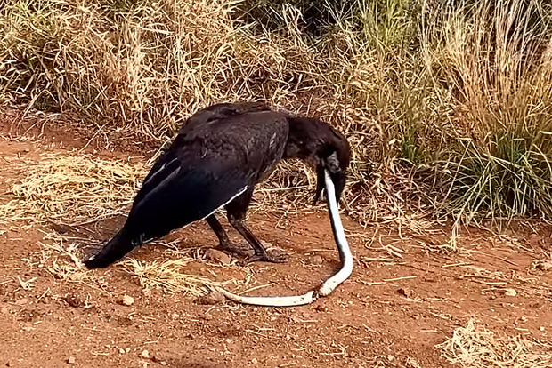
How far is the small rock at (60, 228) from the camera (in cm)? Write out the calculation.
Opposite edges: (49, 226), (70, 230)
Actual size ≈ 10.0 cm
Size in the image = √((70 - 49)² + (230 - 226)²) = 21 px
Focal length ≈ 900 px
Distance = focal length × actual size / size in the image = 900 × 10.0 / 21 = 428.6 cm
